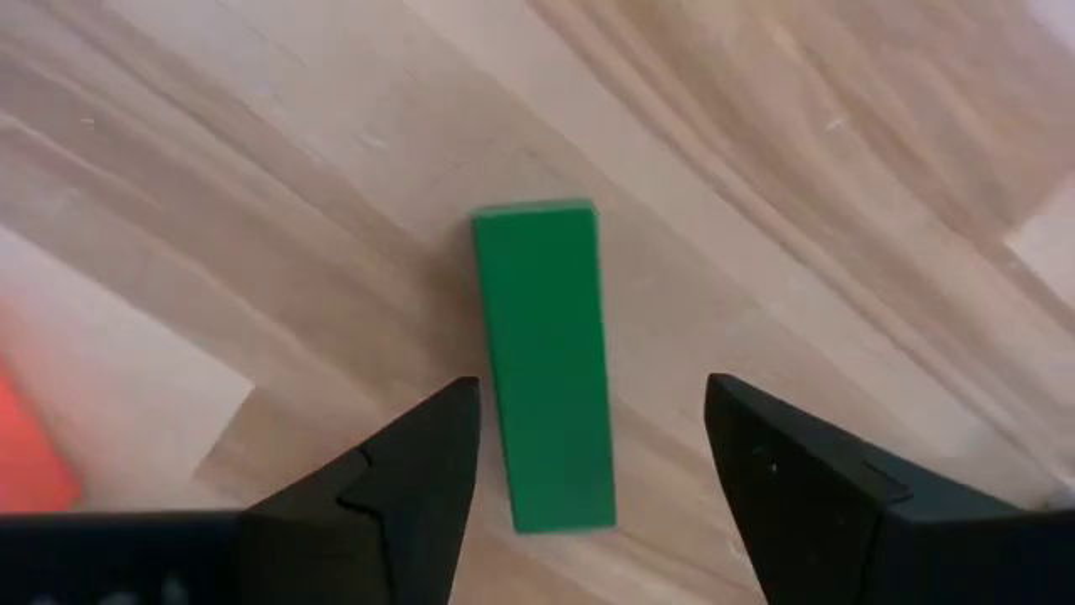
To put a marker next to the green block at 534,237 on the side nearest the orange block at 39,486, should it go on the left or right of the green block at 534,237 in the photo? left
In a Ken Burns effect going from the orange block at 39,486 to the green block at 534,237, does the view drift left or right? right
If you index the photo as a matrix with rows counted from the top, does the green block at 534,237 sit in a later row than the orange block at 39,486? no
